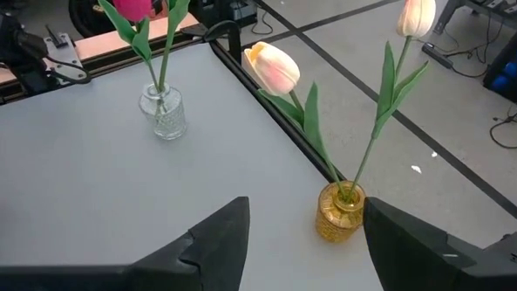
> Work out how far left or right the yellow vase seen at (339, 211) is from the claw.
6.8 centimetres right
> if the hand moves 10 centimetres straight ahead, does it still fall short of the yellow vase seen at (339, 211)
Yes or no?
yes
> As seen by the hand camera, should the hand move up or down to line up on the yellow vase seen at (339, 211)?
down
